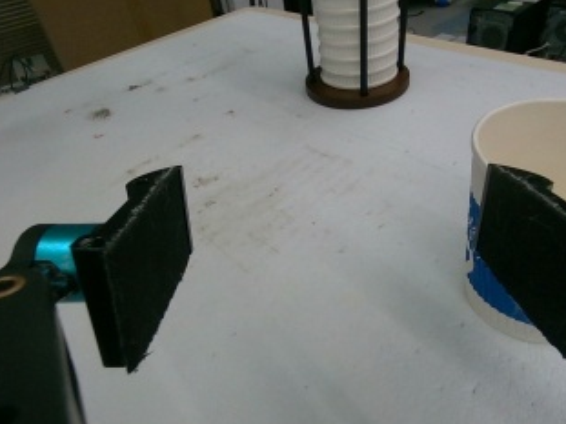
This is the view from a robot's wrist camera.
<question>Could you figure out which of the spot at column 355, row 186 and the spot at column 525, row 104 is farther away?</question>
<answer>The spot at column 355, row 186.</answer>
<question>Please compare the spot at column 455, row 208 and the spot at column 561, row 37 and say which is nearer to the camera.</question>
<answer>The spot at column 455, row 208.</answer>
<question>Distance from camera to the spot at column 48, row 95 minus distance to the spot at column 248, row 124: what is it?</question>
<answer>0.139 metres.</answer>
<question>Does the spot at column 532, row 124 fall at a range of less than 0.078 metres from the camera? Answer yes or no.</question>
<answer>No.</answer>
